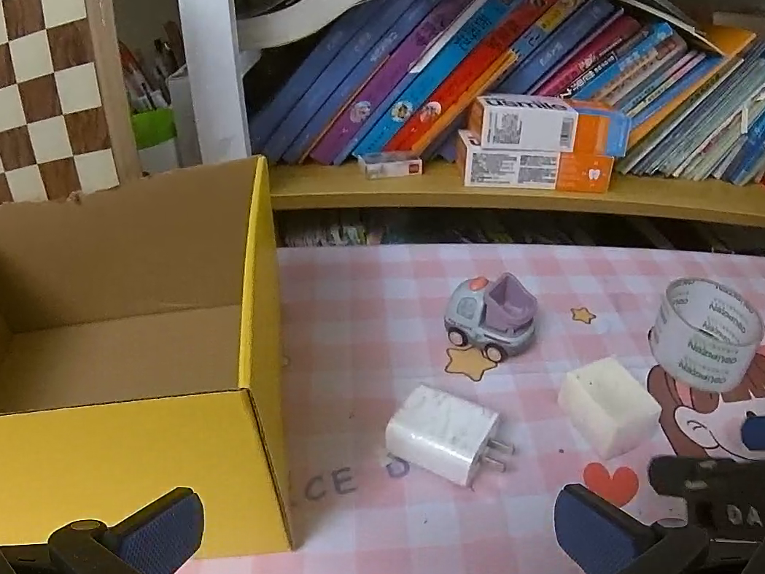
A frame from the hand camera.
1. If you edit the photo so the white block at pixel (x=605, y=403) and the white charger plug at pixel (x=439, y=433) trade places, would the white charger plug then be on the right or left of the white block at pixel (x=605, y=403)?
right
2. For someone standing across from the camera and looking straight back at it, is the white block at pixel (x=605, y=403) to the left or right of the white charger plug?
left
